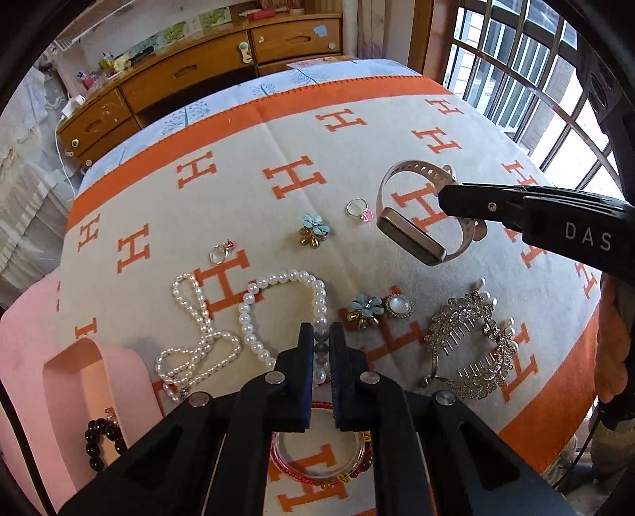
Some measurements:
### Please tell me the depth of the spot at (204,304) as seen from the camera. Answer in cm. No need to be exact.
Approximately 16 centimeters.

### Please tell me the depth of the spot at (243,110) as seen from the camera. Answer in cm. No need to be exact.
Approximately 27 centimeters.

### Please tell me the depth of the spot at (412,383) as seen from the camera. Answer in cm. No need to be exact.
Approximately 14 centimeters.

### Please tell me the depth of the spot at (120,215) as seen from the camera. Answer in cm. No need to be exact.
Approximately 21 centimeters.

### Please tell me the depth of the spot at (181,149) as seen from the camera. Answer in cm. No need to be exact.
Approximately 25 centimeters.

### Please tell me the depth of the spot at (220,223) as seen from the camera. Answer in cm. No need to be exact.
Approximately 19 centimeters.

